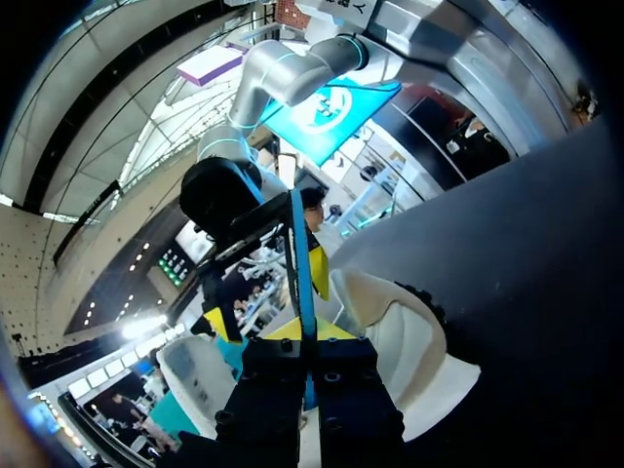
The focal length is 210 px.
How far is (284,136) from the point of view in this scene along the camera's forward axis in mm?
1347

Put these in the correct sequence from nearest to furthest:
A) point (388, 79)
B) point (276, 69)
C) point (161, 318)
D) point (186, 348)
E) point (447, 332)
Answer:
1. point (186, 348)
2. point (447, 332)
3. point (276, 69)
4. point (388, 79)
5. point (161, 318)

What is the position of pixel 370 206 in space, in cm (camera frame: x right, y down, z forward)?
(135.2, -72.7, 441.6)

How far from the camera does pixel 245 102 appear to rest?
0.406 meters

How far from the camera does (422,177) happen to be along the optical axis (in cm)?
169.0

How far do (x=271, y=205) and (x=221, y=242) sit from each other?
6.9 cm

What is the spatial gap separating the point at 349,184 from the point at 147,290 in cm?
734.6

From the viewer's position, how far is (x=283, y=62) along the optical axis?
0.326 metres

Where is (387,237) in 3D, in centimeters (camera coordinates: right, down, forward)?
(20.1, -0.4, 51.1)

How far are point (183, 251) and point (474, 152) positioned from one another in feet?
25.553

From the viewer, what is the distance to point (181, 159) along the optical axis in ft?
15.978

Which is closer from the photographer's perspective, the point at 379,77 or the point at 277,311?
the point at 379,77

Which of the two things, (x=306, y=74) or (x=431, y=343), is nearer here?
(x=431, y=343)

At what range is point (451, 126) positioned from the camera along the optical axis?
1411mm

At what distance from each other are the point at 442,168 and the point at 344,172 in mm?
2894

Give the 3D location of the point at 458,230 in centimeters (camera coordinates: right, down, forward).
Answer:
(21.2, -1.2, 23.9)

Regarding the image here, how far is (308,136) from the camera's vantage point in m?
1.332

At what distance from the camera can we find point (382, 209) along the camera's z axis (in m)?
4.292

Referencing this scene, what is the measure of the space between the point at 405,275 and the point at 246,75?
0.535 metres

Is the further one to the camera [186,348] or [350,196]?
[350,196]

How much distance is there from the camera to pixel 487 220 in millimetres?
188

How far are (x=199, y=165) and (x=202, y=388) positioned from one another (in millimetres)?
191

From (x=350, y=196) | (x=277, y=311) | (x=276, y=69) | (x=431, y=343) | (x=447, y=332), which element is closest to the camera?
(x=431, y=343)
